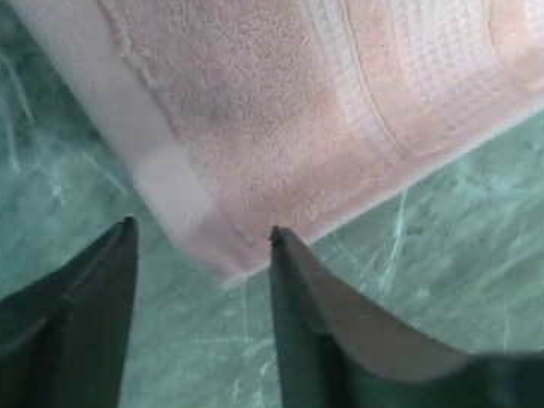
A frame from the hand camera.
- Which is closest to the camera between point (x=93, y=30) and point (x=214, y=313)? Tell me briefly.
- Point (x=93, y=30).
- Which is closest to the camera between point (x=526, y=323) and point (x=241, y=38)? Tell me briefly.
- Point (x=241, y=38).
- Which is closest to the camera between point (x=531, y=209) and point (x=157, y=109)? Tell me briefly.
- Point (x=157, y=109).
